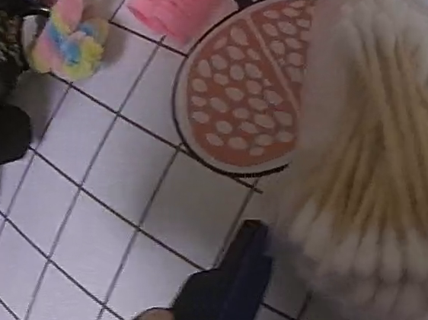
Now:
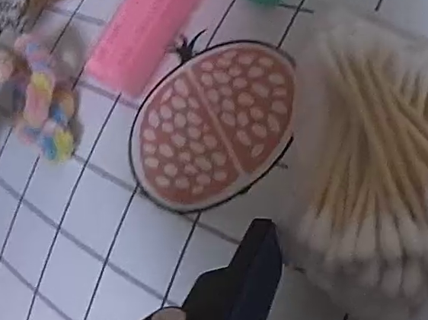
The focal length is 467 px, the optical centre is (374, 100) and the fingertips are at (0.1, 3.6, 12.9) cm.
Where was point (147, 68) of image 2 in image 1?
[200, 11]
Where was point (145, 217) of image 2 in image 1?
[189, 179]
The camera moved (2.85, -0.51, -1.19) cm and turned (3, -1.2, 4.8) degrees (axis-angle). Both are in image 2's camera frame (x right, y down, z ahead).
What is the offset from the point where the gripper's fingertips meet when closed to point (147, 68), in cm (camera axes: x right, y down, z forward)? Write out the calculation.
Match in image 1: (200, 11)
Lens distortion: too large to triangulate
Depth ≈ 16.1 cm
Right of the camera ≈ -8.6 cm
Down from the camera ≈ -1.2 cm
Offset = (right, down, depth) − fingertips = (-8.6, -1.2, 16.1) − (0.1, 3.6, 12.9) = (-8.7, -4.8, 3.2) cm
Between the fingers? no
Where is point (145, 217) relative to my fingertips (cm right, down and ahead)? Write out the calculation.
Match in image 1: (189, 179)
Lens distortion: too large to triangulate
Depth ≈ 14.4 cm
Right of the camera ≈ -8.0 cm
Down from the camera ≈ 4.1 cm
Offset = (right, down, depth) − fingertips = (-8.0, 4.1, 14.4) − (0.1, 3.6, 12.9) = (-8.1, 0.5, 1.5) cm
Between the fingers? no
